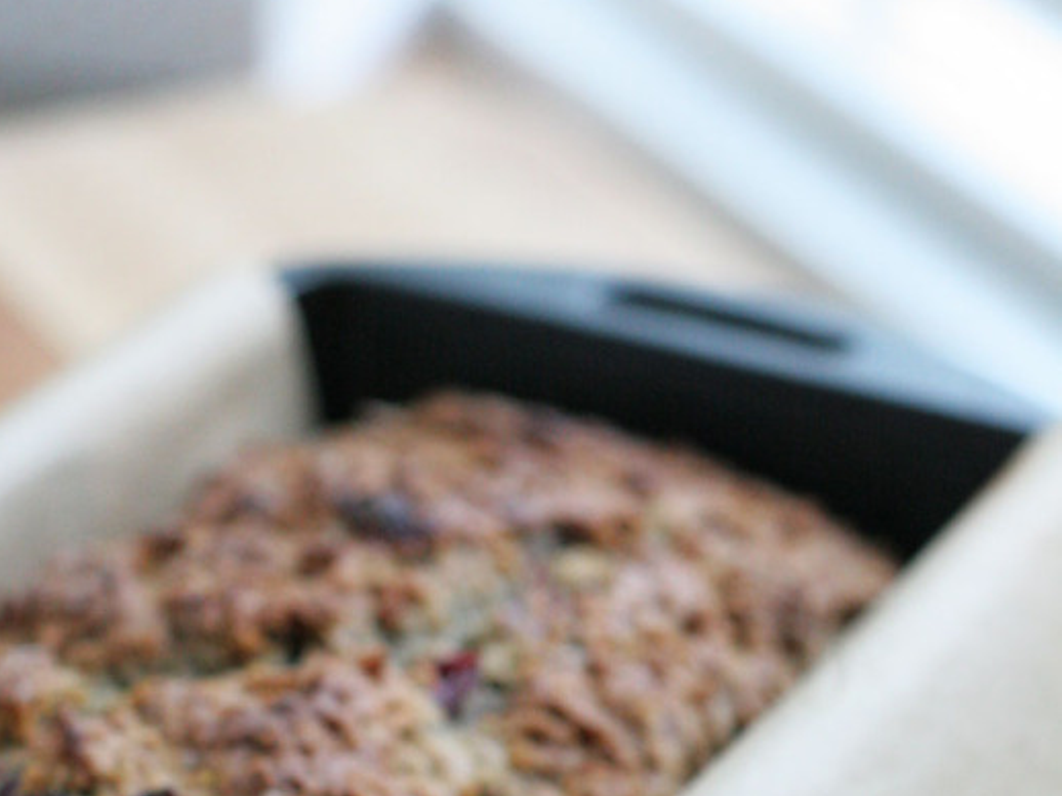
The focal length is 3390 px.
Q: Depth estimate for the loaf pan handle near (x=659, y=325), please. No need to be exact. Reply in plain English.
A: Maybe 0.49 metres.
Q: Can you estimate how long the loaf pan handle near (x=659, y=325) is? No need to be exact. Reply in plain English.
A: About 0.11 metres, I think.
